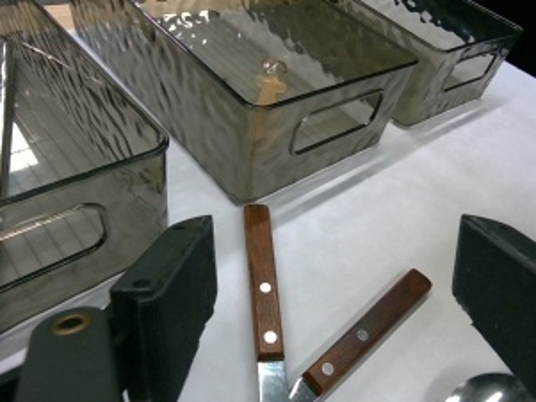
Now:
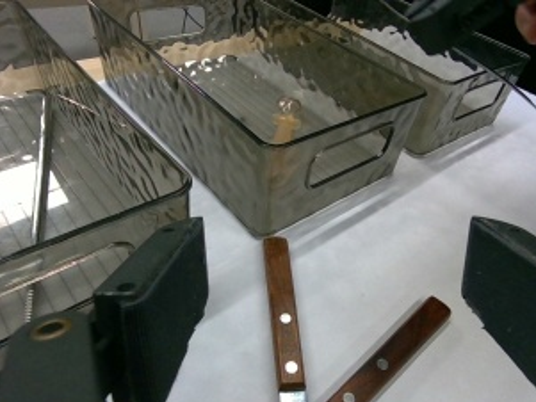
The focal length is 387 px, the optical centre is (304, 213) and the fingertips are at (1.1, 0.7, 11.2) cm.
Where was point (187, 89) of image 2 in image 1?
[166, 42]
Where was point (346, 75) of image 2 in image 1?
[335, 38]
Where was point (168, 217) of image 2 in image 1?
[142, 179]
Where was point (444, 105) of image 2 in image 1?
[434, 75]
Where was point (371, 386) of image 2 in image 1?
[350, 357]
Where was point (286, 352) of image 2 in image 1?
[265, 321]
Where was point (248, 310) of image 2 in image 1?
[226, 278]
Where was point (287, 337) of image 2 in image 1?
[267, 306]
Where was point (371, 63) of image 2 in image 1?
[362, 25]
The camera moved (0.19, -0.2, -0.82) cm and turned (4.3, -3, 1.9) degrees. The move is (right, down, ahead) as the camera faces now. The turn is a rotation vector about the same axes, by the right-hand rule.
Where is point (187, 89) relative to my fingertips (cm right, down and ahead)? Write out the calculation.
Same point in image 1: (166, 42)
Lens distortion: small
With the camera's turn undone = (166, 42) rotated by (-4.3, 3, -1.9) degrees = (187, 82)
Disparity in y = 82 - 89 = -7 px, too small to triangulate
Depth by eye ≈ 24.8 cm
Right of the camera = (x - centre x) * depth / focal length = (187 - 304) * 24.8 / 387 = -7.5 cm
Down from the camera = (y - centre y) * depth / focal length = (89 - 213) * 24.8 / 387 = -7.9 cm
From the fingertips = (right, down, depth) - fingertips = (-7.5, -7.9, 24.8) - (1.1, 0.7, 11.2) = (-8.6, -8.6, 13.6) cm
If I closed now, would that point be between the fingertips? no
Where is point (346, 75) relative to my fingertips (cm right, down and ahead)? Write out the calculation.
Same point in image 1: (335, 38)
Lens distortion: small
With the camera's turn undone = (335, 38) rotated by (-4.3, 3, -1.9) degrees = (349, 70)
Disparity in y = 70 - 75 = -5 px, too small to triangulate
Depth by eye ≈ 33.8 cm
Right of the camera = (x - centre x) * depth / focal length = (346 - 304) * 33.8 / 387 = 3.7 cm
Down from the camera = (y - centre y) * depth / focal length = (75 - 213) * 33.8 / 387 = -12.1 cm
From the fingertips = (right, down, depth) - fingertips = (3.7, -12.1, 33.8) - (1.1, 0.7, 11.2) = (2.6, -12.8, 22.6) cm
If I closed now, would that point be between the fingertips? no
